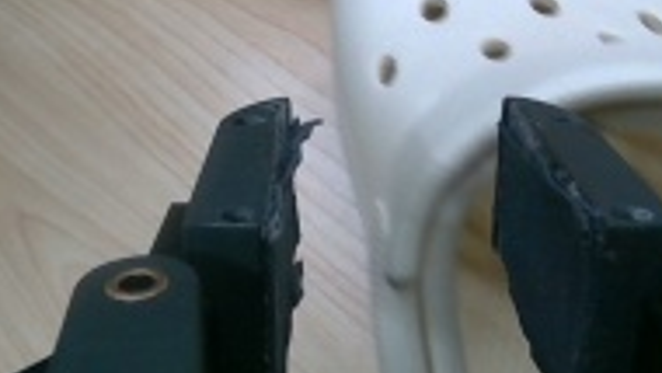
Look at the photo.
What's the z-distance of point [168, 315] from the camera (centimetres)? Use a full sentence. The estimated depth of point [168, 315] from the camera is 6.9 centimetres.
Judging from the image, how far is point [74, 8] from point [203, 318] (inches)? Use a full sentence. The 3D distance between point [74, 8] and point [203, 318] comes to 11.1 inches.
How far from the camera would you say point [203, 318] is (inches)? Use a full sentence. Point [203, 318] appears at a camera distance of 2.8 inches.
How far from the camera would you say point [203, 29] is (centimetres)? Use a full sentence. The camera is separated from point [203, 29] by 29.2 centimetres.
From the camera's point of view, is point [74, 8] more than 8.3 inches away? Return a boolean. true
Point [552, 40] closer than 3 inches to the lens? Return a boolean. false
